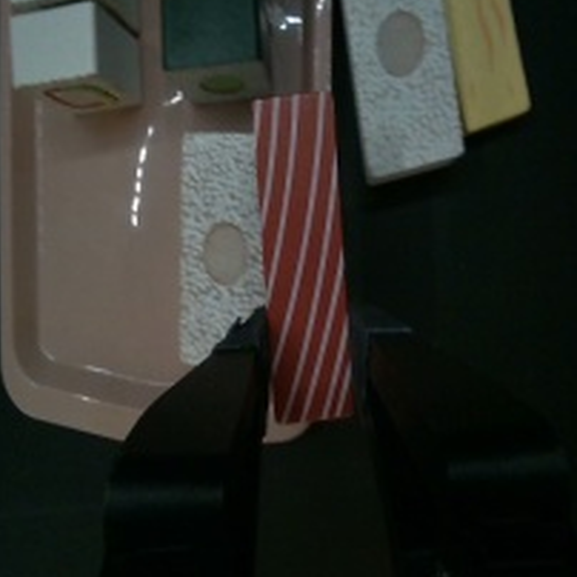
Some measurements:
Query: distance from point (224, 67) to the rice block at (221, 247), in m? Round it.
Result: Approximately 0.06 m.
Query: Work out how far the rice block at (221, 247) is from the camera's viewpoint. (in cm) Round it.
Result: Looks like 20 cm.
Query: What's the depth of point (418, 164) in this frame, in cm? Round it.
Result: It's roughly 19 cm from the lens.
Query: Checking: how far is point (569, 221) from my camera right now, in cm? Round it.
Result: Looks like 20 cm.
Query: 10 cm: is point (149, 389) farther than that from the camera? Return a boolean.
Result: True
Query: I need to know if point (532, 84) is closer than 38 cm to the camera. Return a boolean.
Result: True
